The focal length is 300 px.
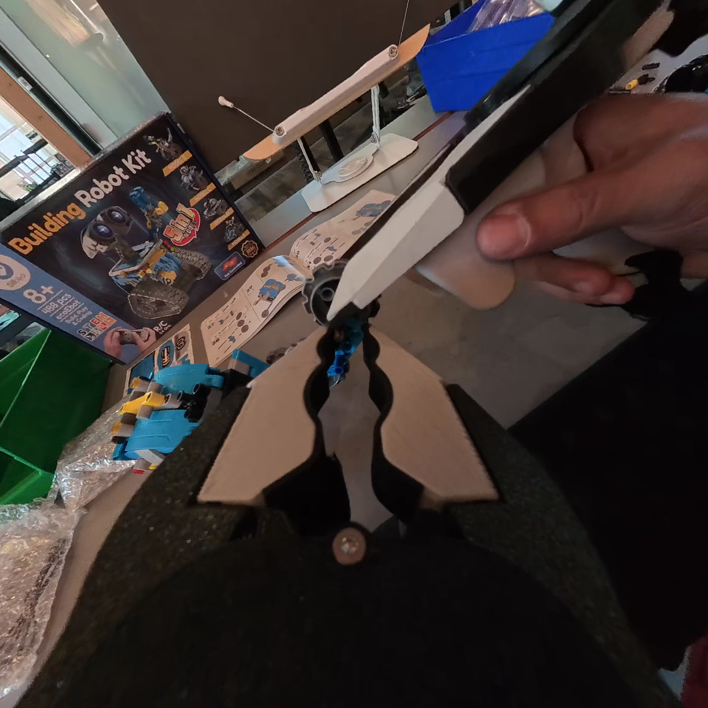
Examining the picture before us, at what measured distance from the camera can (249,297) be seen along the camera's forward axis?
0.446m

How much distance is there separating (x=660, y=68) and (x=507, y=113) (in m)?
0.494

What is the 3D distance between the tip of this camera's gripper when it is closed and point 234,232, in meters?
0.455

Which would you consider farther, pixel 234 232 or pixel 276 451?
pixel 234 232

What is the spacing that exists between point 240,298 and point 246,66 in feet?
1.048

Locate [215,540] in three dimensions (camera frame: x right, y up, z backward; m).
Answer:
(-0.026, -0.035, -0.056)

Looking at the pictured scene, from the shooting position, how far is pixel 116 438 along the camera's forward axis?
0.657 feet

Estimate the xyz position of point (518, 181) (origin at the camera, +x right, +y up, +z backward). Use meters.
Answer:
(0.058, 0.061, -0.105)

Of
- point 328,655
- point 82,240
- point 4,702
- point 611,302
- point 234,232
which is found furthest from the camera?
point 234,232

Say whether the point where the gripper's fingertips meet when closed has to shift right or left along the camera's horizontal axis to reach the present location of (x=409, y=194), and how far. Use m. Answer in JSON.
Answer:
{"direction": "right", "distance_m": 0.028}

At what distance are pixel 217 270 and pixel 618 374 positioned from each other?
55.2 cm

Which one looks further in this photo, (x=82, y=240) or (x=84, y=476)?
(x=82, y=240)

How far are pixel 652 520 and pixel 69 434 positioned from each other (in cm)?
55.6

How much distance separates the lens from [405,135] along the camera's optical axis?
23.19 inches

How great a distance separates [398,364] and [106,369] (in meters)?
0.624

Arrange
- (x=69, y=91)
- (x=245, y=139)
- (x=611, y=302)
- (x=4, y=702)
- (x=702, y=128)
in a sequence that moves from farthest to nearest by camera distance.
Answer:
(x=69, y=91) > (x=245, y=139) > (x=4, y=702) > (x=611, y=302) > (x=702, y=128)

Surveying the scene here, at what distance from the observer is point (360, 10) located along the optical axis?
404mm

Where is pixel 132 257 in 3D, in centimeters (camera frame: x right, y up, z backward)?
(-33.0, 14.3, -44.2)

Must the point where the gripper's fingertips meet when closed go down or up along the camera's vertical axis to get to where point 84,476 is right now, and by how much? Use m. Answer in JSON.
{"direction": "down", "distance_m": 0.144}

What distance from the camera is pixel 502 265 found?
0.392ft

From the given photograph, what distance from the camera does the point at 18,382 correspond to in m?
0.507

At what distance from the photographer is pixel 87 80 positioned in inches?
105.19

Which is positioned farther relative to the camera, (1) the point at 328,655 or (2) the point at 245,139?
(2) the point at 245,139

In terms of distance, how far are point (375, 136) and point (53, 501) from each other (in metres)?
0.736

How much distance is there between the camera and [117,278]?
444 millimetres

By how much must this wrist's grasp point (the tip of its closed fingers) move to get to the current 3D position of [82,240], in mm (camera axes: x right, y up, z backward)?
(-366, 139, -247)

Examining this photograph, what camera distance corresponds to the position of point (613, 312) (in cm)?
21.2
